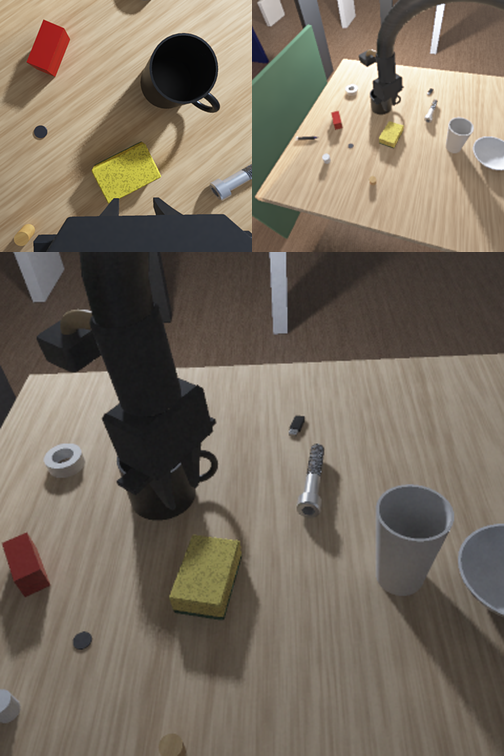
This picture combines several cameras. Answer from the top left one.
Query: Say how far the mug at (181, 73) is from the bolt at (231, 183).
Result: 19.9cm
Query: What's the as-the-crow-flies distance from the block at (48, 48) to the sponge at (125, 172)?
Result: 21.5cm
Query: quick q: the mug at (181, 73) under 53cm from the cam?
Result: yep
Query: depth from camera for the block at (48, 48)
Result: 24.5cm
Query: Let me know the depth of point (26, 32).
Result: 27.5cm
